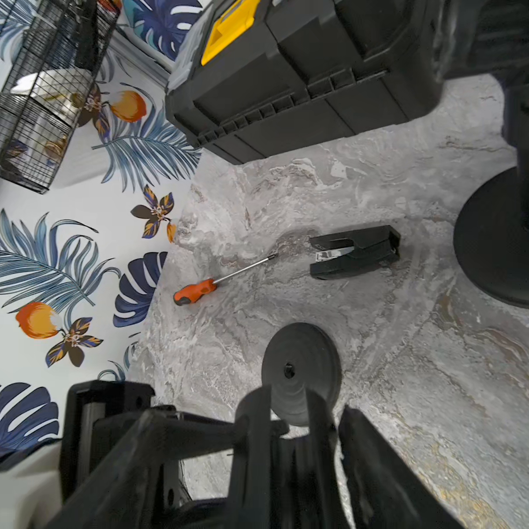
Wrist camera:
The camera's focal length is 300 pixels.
| approach-axis distance from the gripper tips to the smaller black disc (cm) | 19.2 |
| the smaller black disc left-right relation to gripper | right |
